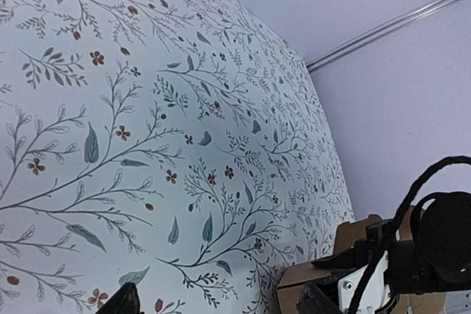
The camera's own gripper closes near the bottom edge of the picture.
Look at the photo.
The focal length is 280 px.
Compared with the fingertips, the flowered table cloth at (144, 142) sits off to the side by seven centimetres to the left.
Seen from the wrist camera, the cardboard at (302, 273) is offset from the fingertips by ten centimetres to the right.
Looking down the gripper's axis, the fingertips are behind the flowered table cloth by eighteen centimetres.
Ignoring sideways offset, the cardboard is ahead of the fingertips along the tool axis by fifteen centimetres.
